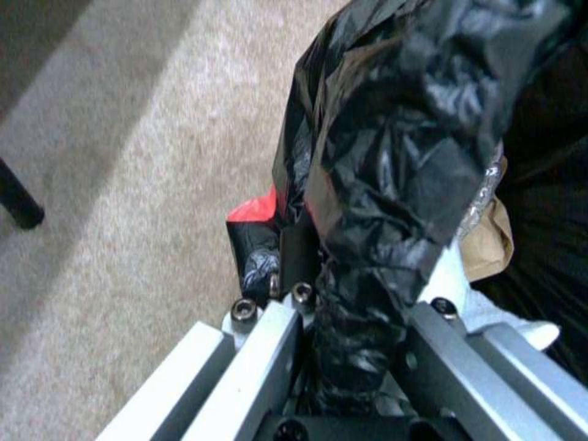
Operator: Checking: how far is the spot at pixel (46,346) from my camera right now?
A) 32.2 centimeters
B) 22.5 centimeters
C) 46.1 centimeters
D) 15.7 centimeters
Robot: A
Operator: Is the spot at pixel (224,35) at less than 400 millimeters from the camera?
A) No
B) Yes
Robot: A
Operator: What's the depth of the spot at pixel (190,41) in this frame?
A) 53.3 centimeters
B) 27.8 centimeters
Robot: A
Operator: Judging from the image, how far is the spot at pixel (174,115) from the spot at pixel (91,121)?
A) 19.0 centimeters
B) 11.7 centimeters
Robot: B
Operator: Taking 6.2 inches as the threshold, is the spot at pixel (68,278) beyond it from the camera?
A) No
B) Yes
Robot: B
